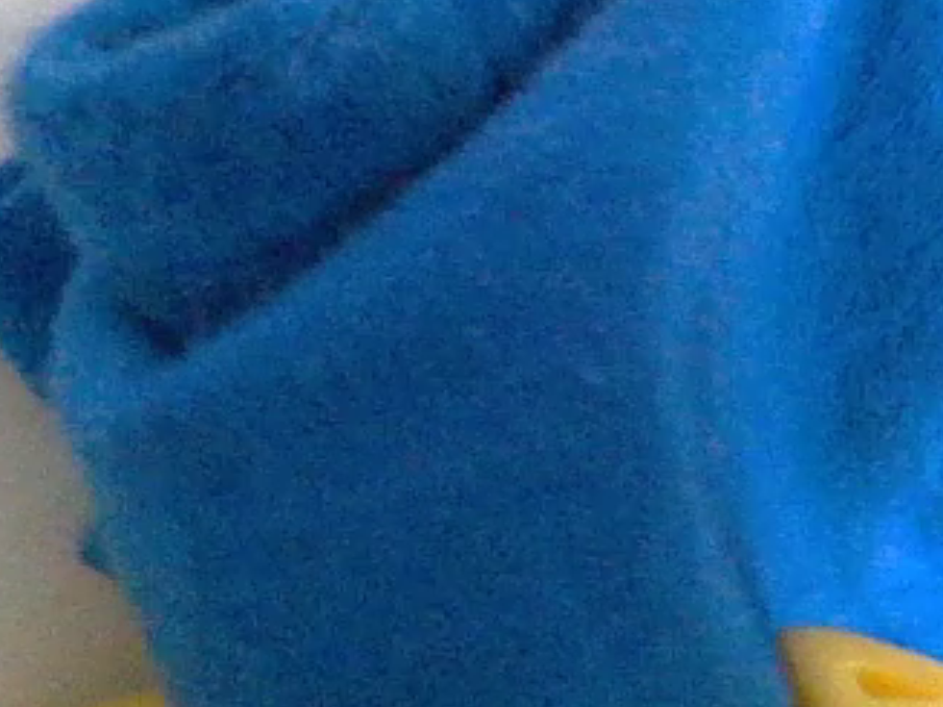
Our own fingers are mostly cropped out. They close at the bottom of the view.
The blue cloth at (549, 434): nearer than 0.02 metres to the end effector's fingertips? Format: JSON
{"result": false}
